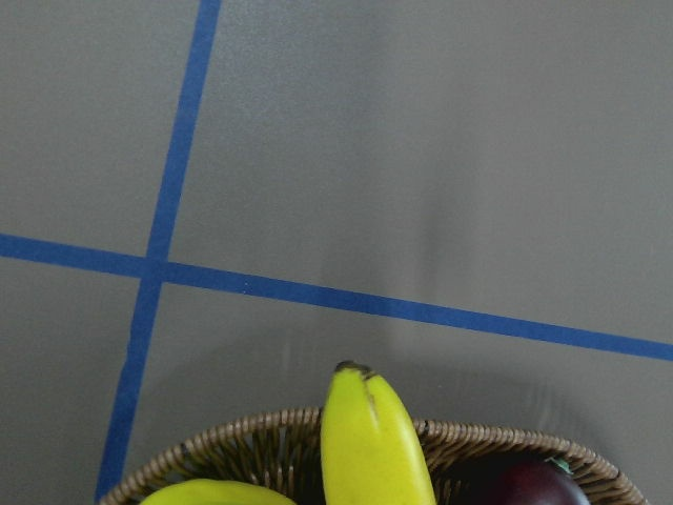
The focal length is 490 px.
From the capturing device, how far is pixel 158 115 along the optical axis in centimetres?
23.9

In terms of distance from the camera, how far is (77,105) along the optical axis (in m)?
0.23

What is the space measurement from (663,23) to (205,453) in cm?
36.9

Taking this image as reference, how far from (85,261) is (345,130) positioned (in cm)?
14.5

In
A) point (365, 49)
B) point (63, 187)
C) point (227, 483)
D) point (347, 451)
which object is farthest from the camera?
point (365, 49)

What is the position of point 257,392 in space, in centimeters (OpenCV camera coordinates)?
(-4.0, 7.1, 24.3)

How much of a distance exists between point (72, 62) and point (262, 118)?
0.09m

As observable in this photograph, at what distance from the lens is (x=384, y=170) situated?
26.4cm

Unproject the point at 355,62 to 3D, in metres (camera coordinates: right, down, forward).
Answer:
(0.010, -0.102, 0.263)

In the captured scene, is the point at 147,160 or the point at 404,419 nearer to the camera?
the point at 404,419

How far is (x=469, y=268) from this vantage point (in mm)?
273

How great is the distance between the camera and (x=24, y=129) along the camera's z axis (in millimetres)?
225

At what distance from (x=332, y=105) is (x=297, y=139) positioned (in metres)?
0.03

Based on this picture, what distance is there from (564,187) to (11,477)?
0.32 metres

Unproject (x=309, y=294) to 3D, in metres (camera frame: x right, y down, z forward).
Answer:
(-0.014, 0.023, 0.252)

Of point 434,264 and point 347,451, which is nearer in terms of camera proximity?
point 347,451

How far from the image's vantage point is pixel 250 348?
24.4 centimetres

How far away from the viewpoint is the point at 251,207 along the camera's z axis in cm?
24.7

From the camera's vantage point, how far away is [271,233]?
0.817 ft

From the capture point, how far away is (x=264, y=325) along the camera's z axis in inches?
9.68

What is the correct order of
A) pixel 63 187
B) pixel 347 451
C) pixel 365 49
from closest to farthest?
pixel 347 451 → pixel 63 187 → pixel 365 49

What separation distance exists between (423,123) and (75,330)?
20.7cm

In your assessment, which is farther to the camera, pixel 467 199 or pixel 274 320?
pixel 467 199
